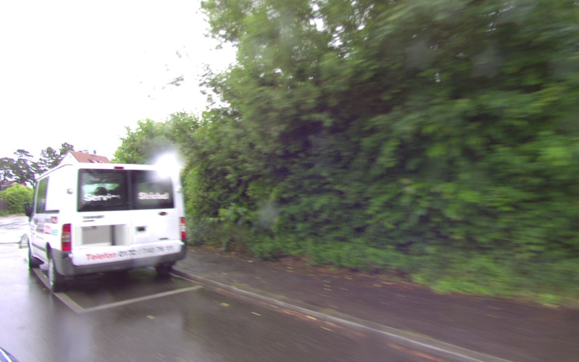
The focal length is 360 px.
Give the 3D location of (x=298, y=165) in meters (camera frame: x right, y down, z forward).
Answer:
(0.17, -0.28, 7.03)

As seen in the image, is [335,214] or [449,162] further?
[335,214]

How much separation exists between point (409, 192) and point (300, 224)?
254 centimetres

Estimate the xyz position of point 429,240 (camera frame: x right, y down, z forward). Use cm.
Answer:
(214, 89, 541)

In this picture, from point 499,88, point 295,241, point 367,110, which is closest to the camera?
point 499,88

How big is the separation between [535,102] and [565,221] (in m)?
1.46

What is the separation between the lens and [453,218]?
5.17 metres

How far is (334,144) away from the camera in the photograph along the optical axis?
6.65m

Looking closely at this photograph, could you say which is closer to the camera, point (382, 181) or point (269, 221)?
point (382, 181)

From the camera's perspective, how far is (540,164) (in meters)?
4.36

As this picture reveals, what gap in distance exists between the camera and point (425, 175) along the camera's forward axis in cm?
550

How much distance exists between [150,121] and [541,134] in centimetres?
1223

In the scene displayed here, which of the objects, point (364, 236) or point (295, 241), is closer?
point (364, 236)

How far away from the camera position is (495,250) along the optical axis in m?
4.87

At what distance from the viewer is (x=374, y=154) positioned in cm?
602

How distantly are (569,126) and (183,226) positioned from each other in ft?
19.4

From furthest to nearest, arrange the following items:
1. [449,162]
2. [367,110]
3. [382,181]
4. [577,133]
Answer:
[367,110], [382,181], [449,162], [577,133]

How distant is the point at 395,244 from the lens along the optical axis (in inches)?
238

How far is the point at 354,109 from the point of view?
6344 millimetres

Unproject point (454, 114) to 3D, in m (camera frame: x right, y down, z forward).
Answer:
(2.08, -0.81, 4.51)

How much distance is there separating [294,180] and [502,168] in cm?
373

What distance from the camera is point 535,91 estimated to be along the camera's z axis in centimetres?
462

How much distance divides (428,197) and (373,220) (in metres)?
1.16
